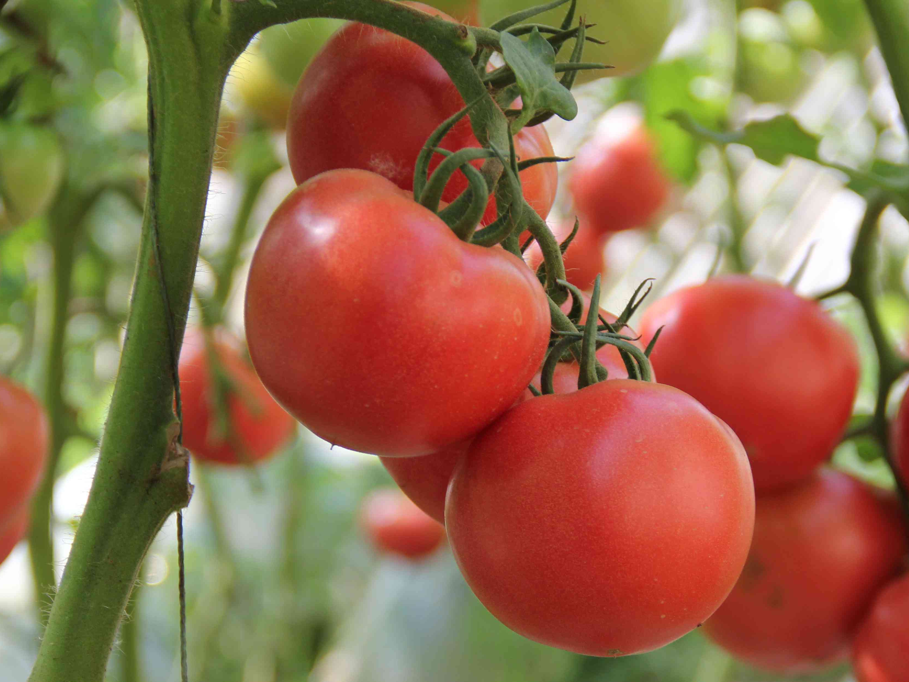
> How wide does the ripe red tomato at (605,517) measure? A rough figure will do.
0.08 meters
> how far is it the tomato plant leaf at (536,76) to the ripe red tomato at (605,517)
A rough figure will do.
0.11 meters
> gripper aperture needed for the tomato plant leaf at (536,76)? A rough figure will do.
0.01 meters
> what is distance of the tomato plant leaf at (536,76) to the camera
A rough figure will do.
0.35 meters
